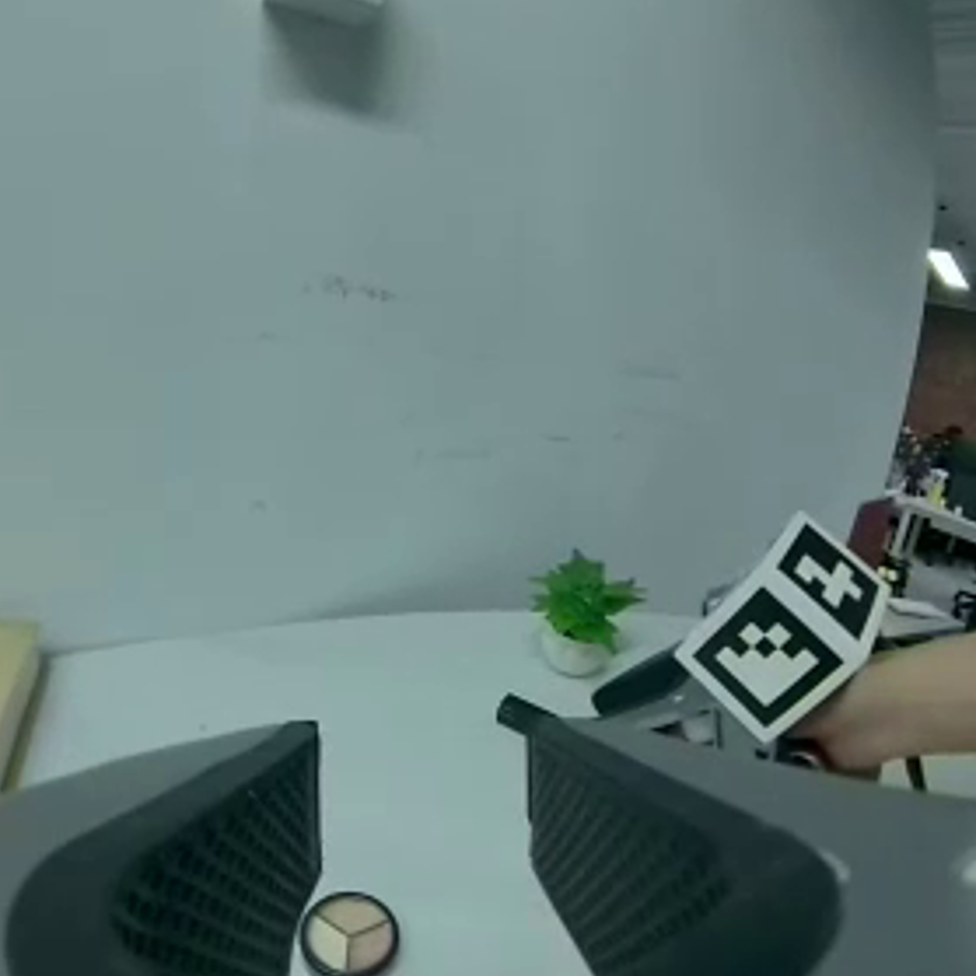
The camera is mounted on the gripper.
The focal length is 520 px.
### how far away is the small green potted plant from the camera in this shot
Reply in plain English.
The small green potted plant lies at roughly 44.5cm from the camera.

